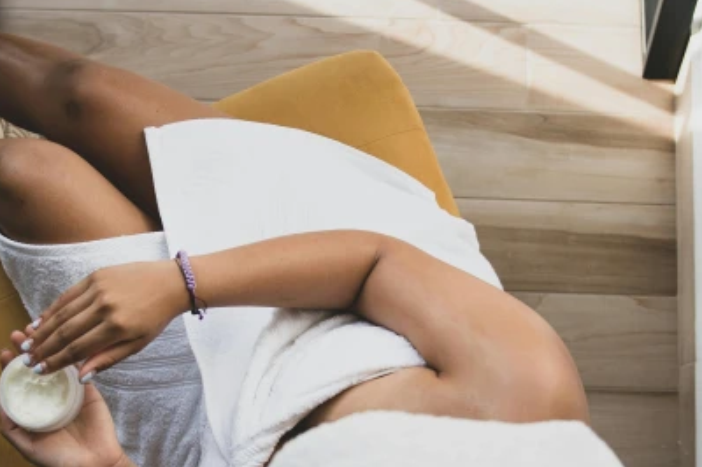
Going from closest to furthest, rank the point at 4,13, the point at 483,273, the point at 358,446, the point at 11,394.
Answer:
the point at 358,446 → the point at 11,394 → the point at 483,273 → the point at 4,13

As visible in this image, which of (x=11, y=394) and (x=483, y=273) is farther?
(x=483, y=273)

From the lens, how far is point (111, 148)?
1.22m

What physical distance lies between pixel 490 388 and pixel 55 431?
0.43 m

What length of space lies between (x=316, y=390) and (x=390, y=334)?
0.32 feet

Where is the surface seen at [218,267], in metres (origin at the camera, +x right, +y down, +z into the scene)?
(-0.13, 0.03, 1.01)

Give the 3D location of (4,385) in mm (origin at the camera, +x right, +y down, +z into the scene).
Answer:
(-342, 149, 975)

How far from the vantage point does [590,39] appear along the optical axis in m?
1.81

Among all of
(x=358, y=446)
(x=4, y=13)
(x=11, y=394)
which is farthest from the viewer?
(x=4, y=13)

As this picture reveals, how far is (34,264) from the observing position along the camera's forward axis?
1.13 metres

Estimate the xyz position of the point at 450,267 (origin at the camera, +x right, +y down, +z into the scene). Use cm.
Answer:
(10, 4, 107)

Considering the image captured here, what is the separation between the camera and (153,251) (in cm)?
112

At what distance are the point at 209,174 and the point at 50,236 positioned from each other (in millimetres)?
193

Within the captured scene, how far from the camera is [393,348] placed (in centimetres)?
101

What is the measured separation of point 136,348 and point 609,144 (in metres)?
1.05

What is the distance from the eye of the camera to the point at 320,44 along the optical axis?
5.79 feet

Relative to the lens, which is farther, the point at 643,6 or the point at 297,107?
the point at 643,6

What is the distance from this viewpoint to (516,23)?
5.91ft

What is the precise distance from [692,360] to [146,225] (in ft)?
3.12

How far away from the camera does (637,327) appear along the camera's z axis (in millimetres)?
1711

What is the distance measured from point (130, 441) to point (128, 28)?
2.73ft

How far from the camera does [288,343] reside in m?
1.07
